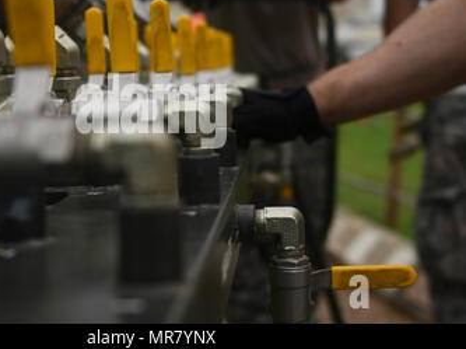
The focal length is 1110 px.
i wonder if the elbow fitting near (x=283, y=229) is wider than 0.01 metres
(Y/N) Y
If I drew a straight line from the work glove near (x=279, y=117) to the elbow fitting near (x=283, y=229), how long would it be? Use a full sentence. Going straight from the work glove near (x=279, y=117) to the elbow fitting near (x=283, y=229) covers 0.357 metres.
